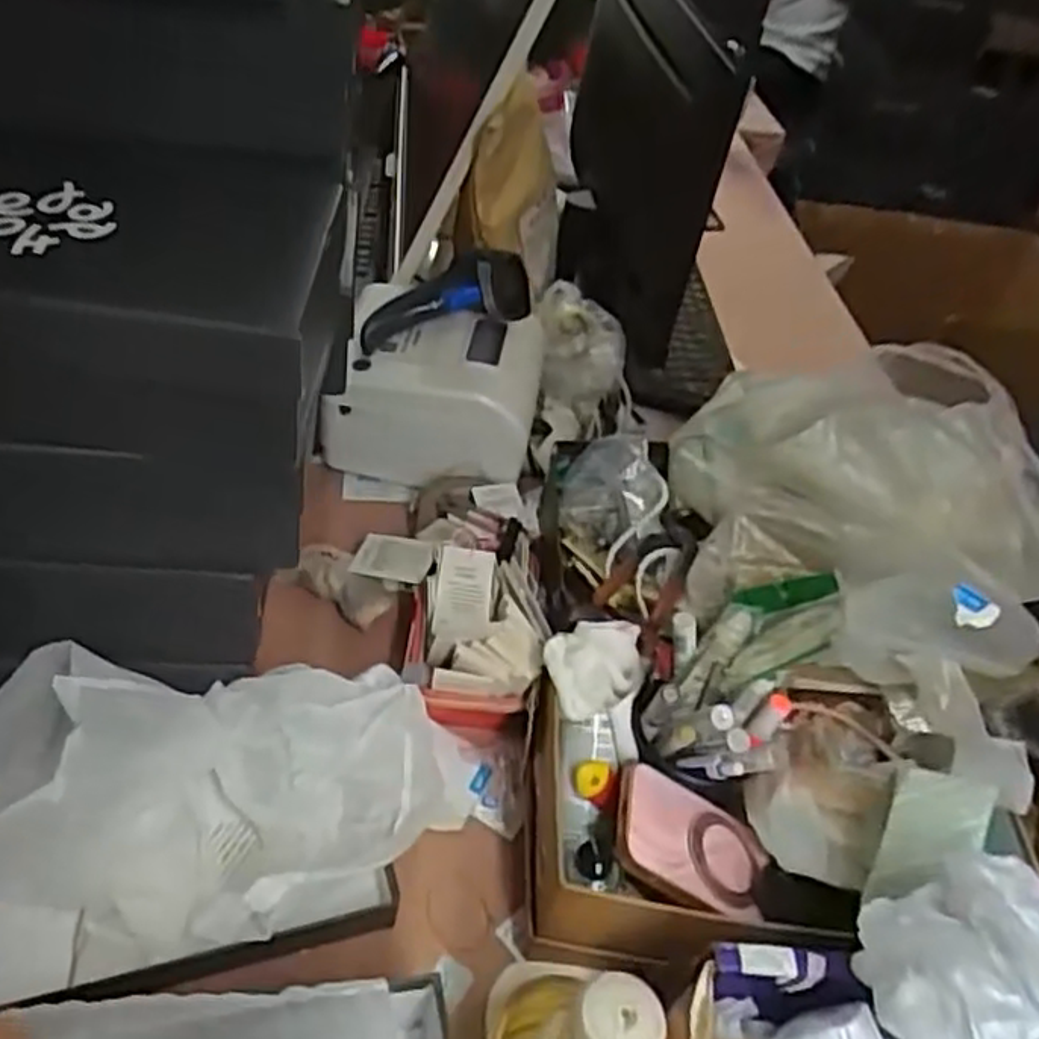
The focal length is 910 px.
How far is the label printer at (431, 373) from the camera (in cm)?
88.9
